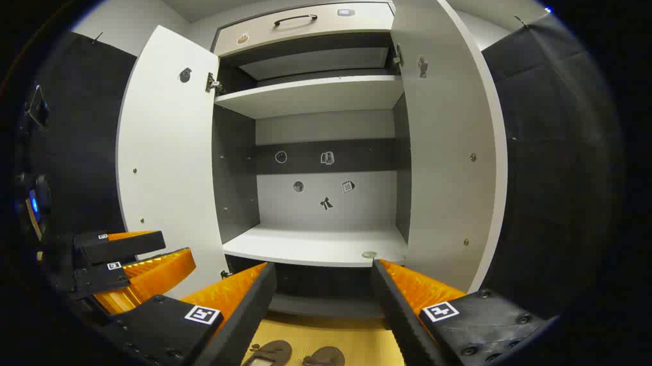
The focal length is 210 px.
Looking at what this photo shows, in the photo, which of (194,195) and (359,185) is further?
(359,185)

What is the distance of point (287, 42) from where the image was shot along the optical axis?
41.5 centimetres

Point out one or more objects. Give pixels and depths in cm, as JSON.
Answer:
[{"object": "shoe cabinet", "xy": [318, 244], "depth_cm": 53.0}]

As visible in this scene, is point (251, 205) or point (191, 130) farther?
point (251, 205)

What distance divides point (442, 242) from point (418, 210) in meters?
0.11

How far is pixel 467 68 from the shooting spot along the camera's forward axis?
139 mm

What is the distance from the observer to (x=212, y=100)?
0.45 m

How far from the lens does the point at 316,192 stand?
714mm

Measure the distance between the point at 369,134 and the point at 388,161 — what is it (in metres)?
0.12

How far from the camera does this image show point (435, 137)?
0.26m

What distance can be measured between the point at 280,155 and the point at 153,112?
49.1 cm

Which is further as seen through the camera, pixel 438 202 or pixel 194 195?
pixel 194 195

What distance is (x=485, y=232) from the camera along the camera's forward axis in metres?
0.15

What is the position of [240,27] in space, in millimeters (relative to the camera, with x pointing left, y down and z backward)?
(260, -534, -406)

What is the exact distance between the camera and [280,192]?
73.7 cm

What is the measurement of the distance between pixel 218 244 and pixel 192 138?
311mm

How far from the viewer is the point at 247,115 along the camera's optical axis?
644 mm

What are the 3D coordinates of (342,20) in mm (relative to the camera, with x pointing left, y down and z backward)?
(-47, -473, -364)
